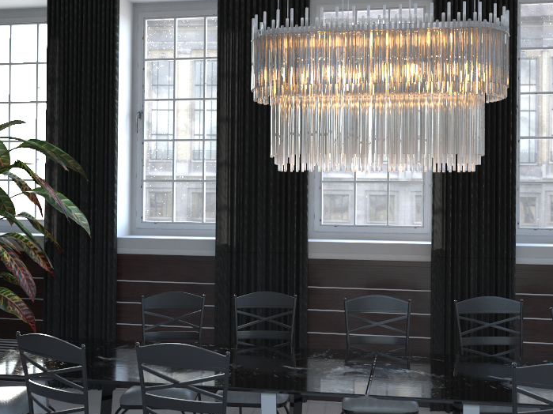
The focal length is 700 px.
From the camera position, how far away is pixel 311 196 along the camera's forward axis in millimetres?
5695

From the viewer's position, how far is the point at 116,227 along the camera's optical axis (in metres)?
5.64

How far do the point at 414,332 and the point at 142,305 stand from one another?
205 centimetres

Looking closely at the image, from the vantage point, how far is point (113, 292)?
18.4 ft

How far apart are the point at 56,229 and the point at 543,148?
3.89 meters

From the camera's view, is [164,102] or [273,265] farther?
[164,102]

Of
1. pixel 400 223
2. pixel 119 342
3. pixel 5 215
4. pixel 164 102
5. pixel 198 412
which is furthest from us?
pixel 164 102

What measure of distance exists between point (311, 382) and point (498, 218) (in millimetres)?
2370

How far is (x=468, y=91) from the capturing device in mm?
3263

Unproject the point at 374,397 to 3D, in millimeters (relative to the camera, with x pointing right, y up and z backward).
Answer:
(424, -822, -3043)

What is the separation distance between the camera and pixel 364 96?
3320mm

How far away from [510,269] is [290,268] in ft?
5.26

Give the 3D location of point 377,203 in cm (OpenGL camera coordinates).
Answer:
(81, 3, -560)

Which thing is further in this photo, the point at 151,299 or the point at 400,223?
the point at 400,223

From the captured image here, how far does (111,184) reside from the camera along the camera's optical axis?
5615 millimetres

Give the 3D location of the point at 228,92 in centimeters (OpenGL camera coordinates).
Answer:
(-37, 89, -543)

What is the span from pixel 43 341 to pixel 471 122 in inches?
85.5

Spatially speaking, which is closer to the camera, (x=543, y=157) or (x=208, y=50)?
(x=543, y=157)

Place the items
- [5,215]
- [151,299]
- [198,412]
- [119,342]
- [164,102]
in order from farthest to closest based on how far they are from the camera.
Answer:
[164,102], [5,215], [151,299], [119,342], [198,412]

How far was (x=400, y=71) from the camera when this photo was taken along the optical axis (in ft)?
10.6

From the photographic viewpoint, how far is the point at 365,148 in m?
3.32

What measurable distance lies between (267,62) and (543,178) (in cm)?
291

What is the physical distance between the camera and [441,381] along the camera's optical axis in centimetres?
328
